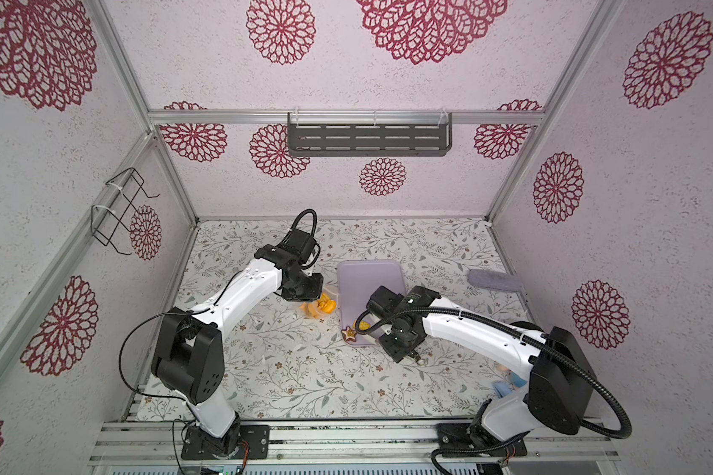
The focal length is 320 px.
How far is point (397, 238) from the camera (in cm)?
118.2
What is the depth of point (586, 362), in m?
0.462
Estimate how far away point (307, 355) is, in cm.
89.7
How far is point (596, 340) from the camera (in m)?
0.805
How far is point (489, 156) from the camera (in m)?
1.084
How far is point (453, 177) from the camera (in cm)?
115.2
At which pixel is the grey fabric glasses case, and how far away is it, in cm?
(489, 279), 102.0 cm
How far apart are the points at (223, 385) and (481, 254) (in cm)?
94.0
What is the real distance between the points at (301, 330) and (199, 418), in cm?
40.9
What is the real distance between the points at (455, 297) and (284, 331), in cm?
55.2
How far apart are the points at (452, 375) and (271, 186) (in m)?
0.852
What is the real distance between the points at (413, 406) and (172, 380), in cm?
60.2
